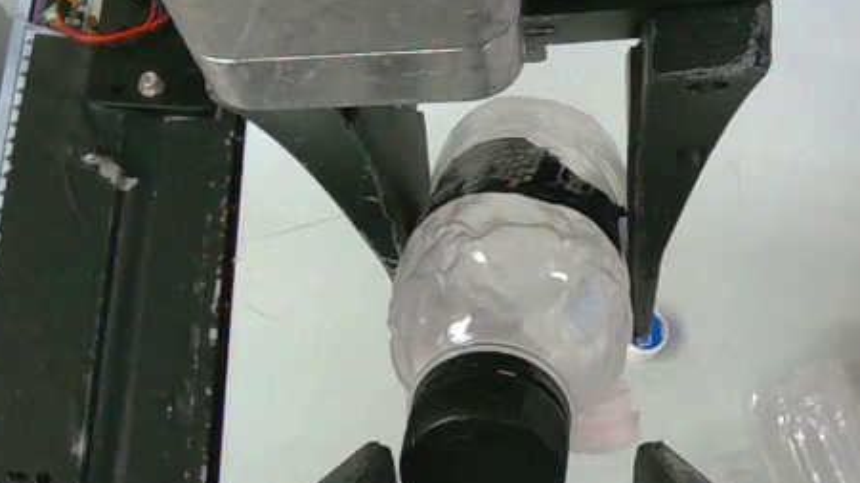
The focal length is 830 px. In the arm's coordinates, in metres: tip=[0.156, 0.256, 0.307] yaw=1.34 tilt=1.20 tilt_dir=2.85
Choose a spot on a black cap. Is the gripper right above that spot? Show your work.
Black cap: pixel (488, 417)
Where the gripper would land: (511, 458)
Error right in the picture ≈ -0.006 m
Error up in the picture ≈ 0.005 m
Picture right, in the arm's axes = (cos(yaw), sin(yaw)) = (cos(1.34), sin(1.34)) = (0.229, 0.973)
Picture up, in the arm's axes = (-sin(yaw), cos(yaw)) = (-0.973, 0.229)
Move = error right × picture right + error up × picture up = -0.006 × (0.229, 0.973) + 0.005 × (-0.973, 0.229) = (-0.006, -0.005) m
New position = tip + move = (0.156, 0.256) + (-0.006, -0.005) = (0.150, 0.251) m
Length of the move = √((-0.006)² + (-0.005)²) = 0.008 m
Lined up (within 0.02 m)? 0.008 < 0.02, so yes
